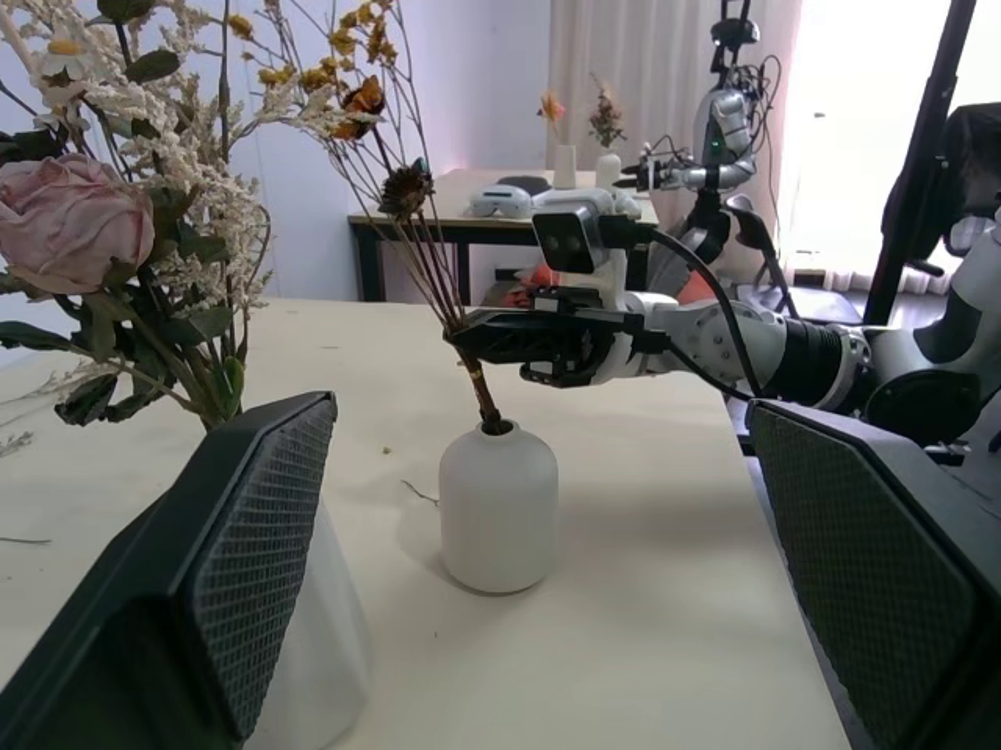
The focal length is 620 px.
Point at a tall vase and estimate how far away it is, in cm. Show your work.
Pixel: (498, 480)
Edges: (440, 507), (556, 507)
Size in the image = 556 - 440 = 116 px
Actual size ≈ 6.8 cm
Depth = focal length × actual size / size in the image = 620 × 6.8 / 116 = 36.3 cm
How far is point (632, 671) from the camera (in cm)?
32.5
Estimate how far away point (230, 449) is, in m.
0.075
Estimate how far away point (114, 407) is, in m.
0.216
